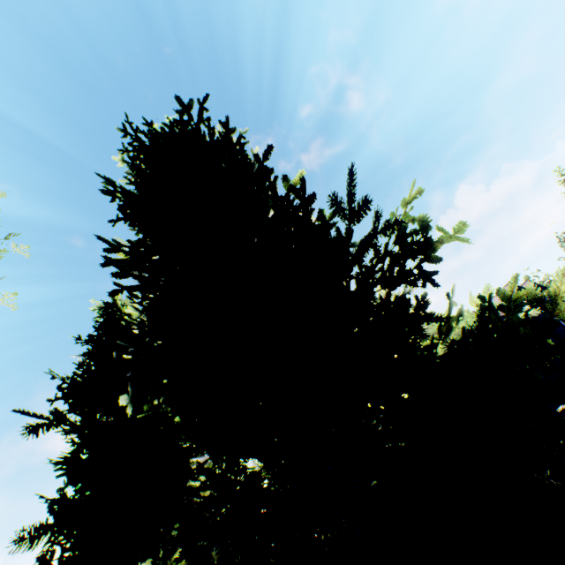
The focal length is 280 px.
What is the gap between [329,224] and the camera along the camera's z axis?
156 inches

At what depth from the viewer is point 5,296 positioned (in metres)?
10.3

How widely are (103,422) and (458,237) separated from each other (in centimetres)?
1018

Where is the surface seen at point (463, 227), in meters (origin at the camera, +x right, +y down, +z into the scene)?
(1.62, -0.49, 2.52)

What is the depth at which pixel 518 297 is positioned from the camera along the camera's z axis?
207cm

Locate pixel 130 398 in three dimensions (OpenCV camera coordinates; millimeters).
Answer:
(-1912, 1458, 3547)

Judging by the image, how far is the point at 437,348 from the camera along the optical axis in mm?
3338

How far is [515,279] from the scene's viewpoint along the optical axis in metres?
2.14

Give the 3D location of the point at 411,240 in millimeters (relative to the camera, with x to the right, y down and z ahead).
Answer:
(1219, -395, 2662)

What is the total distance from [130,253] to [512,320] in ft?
15.4

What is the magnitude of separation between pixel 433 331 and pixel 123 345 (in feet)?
11.7

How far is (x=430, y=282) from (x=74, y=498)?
302 cm

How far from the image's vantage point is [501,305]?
3.28 m

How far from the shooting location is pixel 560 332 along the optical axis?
24516 millimetres

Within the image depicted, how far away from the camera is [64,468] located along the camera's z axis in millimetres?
1576

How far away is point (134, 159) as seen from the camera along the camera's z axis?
5.13m
